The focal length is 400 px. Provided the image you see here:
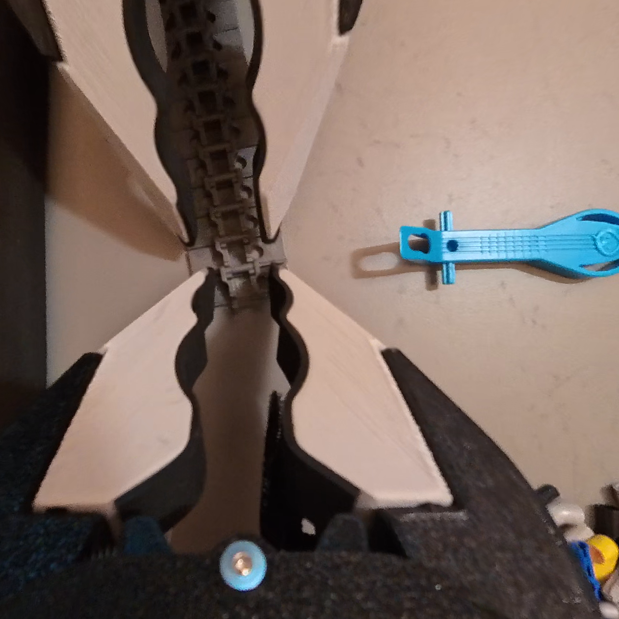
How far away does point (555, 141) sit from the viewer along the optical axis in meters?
0.177

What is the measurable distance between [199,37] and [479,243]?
0.136 meters

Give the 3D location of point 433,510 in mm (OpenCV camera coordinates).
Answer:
(19, 32, 66)

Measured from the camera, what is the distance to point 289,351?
10.4 cm

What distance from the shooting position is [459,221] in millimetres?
170

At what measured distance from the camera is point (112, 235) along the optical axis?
0.150m

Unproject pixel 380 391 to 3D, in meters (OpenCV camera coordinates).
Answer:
(0.014, 0.017, 0.086)

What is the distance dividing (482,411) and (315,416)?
0.112 meters

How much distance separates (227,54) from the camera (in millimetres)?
158

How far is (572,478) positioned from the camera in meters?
0.171

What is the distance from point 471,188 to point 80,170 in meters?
0.159

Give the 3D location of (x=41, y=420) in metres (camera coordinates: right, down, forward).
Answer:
(-0.052, 0.022, 0.069)

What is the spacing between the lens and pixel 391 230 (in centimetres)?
16.6

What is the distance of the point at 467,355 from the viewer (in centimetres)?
16.8

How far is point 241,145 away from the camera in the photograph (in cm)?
15.6
